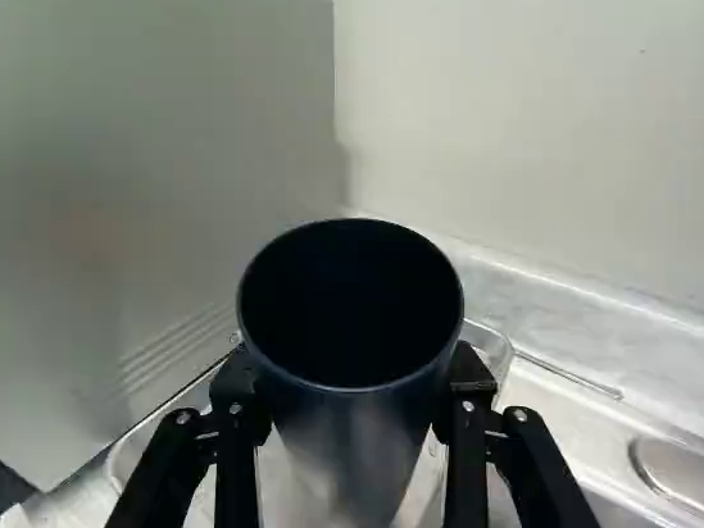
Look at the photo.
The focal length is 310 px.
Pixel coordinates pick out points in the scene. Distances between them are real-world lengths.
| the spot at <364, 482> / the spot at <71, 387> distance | 0.205 meters |
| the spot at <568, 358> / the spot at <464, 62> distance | 0.325 meters |
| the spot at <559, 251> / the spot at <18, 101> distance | 0.421 meters |
